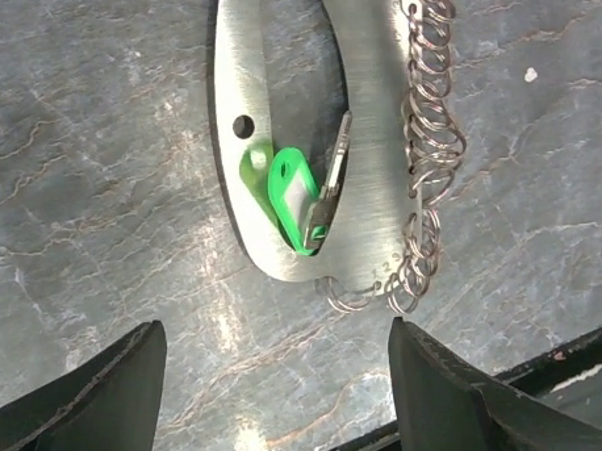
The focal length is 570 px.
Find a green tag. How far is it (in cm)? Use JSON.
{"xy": [292, 187], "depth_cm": 20.2}
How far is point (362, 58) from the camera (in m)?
0.21
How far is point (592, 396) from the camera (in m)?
0.34
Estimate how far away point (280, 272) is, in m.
0.22
